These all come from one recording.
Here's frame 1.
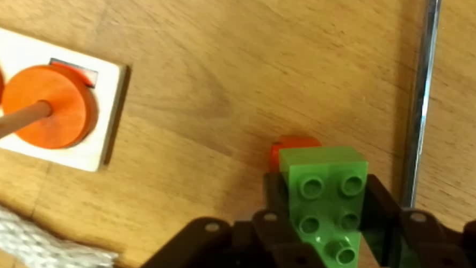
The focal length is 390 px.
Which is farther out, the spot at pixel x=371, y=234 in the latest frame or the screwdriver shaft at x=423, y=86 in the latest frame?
screwdriver shaft at x=423, y=86 in the latest frame
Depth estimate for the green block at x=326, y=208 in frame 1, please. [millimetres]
154
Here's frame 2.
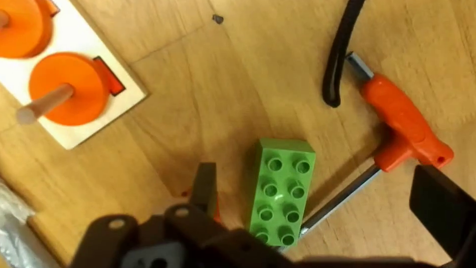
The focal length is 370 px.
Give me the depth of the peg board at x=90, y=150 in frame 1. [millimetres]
187
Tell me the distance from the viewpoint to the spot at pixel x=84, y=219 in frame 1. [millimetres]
209
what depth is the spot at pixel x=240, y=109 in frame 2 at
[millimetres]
212
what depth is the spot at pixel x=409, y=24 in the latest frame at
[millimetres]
203
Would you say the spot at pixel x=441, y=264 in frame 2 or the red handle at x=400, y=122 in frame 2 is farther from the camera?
spot at pixel x=441, y=264 in frame 2
